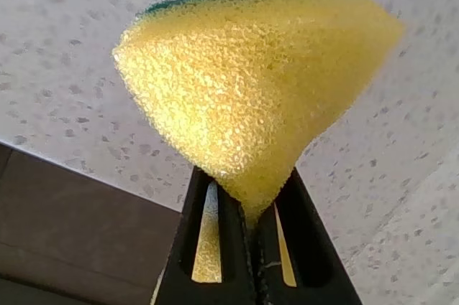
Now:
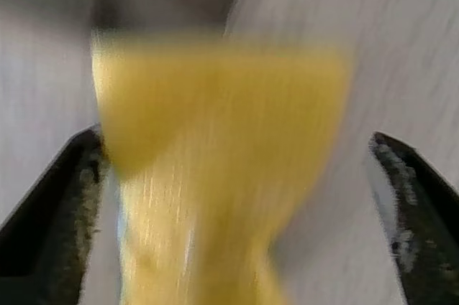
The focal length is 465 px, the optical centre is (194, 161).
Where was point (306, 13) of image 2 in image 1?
out of view
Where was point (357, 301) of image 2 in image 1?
[373, 194]
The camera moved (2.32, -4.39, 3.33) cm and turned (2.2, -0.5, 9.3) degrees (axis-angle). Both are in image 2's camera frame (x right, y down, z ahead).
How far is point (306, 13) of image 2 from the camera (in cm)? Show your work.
Same point in image 1: out of view, so can't triangulate
Depth ≈ 12.2 cm
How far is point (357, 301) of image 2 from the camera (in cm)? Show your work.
Same point in image 1: (373, 194)
Lens distortion: small
Without the rotation = (373, 194) rotated by (-2.2, 0.5, -9.3) degrees = (383, 182)
Parallax in y = 182 - 301 = -119 px
Pixels from centre = 182 - 161 = 21 px
Depth = (focal length × move down - pixels from centre × move ahead) / parallax = (465 × (-4.39) - 21 × 3.33) / (-119) = (-2041.35 - 69.93) / (-119) = -2111.28 / (-119) = 17.7 cm
